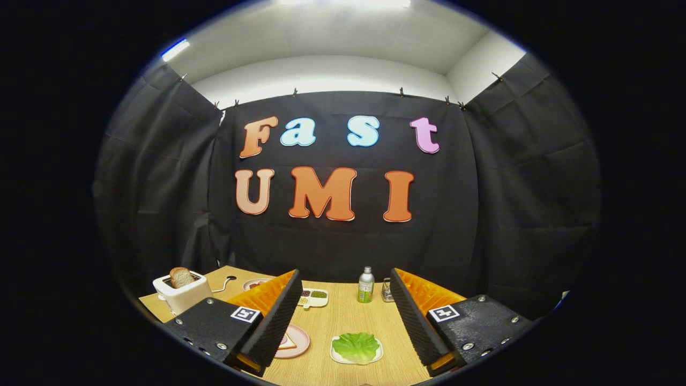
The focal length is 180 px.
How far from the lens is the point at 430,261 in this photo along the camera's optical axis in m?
0.878

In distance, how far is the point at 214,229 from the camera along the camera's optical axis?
3.241 ft

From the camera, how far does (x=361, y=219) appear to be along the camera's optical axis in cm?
92.9

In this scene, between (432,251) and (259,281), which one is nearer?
(259,281)

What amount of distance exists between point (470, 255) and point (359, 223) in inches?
29.51

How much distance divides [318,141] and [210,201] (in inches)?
36.74

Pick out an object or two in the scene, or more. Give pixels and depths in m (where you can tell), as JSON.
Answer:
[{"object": "bottle", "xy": [366, 285], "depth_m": 0.602}, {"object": "pink plate", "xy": [298, 343]}, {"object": "divided tray", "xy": [313, 298], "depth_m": 0.625}]

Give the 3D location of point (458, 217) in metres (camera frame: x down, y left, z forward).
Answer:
(0.118, -0.657, 0.895)

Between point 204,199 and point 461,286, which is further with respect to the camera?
point 204,199

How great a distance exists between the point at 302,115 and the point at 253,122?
1.324 feet

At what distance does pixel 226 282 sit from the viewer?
62.2 cm

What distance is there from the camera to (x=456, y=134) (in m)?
0.963

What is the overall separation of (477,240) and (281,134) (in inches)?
58.33

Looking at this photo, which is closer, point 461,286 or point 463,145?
point 461,286

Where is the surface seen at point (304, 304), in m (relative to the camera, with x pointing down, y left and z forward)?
(0.472, 0.173, 0.565)

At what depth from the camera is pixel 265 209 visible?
3.215 feet

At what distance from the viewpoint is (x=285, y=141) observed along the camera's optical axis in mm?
1010

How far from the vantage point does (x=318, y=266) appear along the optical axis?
0.922 metres
